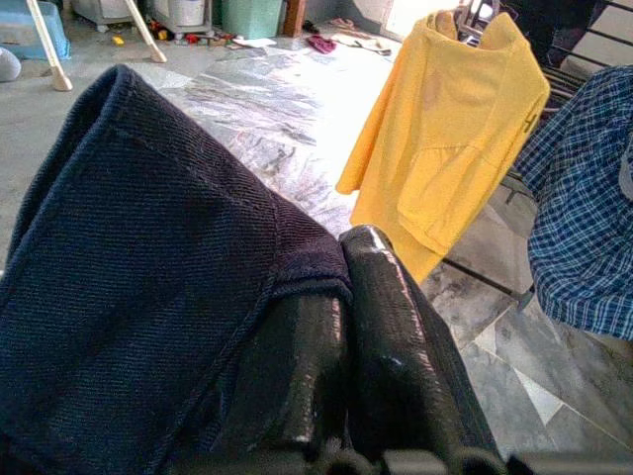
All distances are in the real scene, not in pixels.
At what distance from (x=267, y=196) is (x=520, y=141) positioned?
0.577m

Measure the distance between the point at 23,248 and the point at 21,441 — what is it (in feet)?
0.114

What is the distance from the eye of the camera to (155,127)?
0.209ft

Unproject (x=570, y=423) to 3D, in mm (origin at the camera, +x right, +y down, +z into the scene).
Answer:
(588, 440, 928)

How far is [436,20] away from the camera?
62.5cm

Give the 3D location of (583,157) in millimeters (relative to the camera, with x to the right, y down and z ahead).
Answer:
(433, -124, 649)

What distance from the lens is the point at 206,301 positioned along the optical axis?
6.8 centimetres

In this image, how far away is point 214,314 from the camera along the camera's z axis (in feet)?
0.225

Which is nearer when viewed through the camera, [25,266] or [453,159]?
[25,266]

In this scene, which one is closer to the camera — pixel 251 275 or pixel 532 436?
pixel 251 275

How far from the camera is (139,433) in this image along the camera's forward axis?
7.2 centimetres

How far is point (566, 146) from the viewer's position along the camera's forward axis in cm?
67.7

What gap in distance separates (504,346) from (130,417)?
113.1cm

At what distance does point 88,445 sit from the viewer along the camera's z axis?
71 mm

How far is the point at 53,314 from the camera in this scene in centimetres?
6.5

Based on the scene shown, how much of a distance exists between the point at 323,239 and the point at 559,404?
1125 millimetres

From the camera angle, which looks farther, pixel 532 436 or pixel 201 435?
pixel 532 436

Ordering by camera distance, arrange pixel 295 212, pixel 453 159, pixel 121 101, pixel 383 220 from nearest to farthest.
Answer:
pixel 121 101
pixel 295 212
pixel 453 159
pixel 383 220

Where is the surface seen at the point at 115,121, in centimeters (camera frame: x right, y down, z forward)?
(-3.1, -1.7, 6.0)

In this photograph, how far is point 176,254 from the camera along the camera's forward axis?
67 mm

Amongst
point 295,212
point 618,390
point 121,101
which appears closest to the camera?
point 121,101

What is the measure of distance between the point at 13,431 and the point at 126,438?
19 mm

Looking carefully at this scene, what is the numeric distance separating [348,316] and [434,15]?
686 mm
